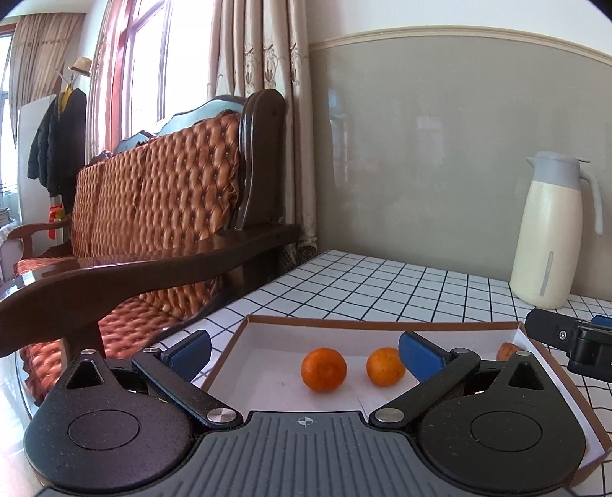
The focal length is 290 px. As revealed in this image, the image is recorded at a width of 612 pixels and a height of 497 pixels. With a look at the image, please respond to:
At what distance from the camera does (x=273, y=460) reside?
4.7 cm

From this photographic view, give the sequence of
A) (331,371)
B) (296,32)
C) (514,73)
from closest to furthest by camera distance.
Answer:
1. (331,371)
2. (514,73)
3. (296,32)

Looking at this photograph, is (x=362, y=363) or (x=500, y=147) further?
(x=500, y=147)

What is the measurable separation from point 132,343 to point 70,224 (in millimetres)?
1495

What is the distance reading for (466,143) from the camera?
495mm

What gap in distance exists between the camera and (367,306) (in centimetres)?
42.6

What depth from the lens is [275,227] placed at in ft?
2.075

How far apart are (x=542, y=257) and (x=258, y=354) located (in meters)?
0.467

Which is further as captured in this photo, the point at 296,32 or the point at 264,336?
the point at 296,32

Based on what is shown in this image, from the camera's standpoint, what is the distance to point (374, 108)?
0.580 metres

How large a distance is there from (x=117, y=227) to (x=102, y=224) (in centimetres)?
20.3

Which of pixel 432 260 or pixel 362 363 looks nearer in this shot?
pixel 362 363

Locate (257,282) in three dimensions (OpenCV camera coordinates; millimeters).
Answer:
(-106, 40, 626)

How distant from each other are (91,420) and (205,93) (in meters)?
0.953

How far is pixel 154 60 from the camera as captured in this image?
3.574ft

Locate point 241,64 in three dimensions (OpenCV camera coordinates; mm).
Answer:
(-179, -555, 634)

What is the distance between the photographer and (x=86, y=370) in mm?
71

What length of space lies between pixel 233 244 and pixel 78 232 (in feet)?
4.437

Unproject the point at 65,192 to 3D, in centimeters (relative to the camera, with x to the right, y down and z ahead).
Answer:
(-168.8, -50.6, 142.9)

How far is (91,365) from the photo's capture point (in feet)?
0.238

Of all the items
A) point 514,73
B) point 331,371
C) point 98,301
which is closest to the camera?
point 331,371

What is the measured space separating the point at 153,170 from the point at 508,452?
0.977 metres

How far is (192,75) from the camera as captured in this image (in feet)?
3.202
